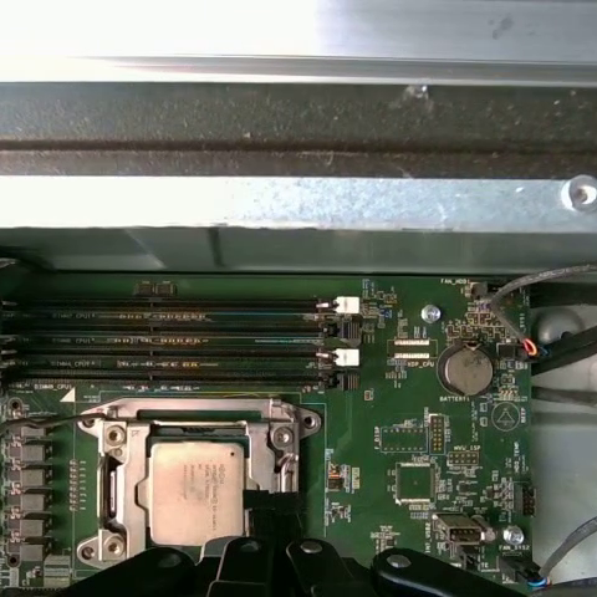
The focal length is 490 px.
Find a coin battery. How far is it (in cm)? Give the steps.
Position in the image: (465, 367)
Endpoints: (437, 368), (493, 368)
Size in the image = 493 − 437 = 56 px
Real size ≈ 2.3 cm
Distance from the camera = focal length × real size ÷ size in the image = 490 × 2.3 ÷ 56 = 20.1 cm
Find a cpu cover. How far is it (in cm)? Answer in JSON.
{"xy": [195, 414], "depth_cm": 20.8}
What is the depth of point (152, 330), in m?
0.209
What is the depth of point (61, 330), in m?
0.210
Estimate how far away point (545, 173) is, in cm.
6.3
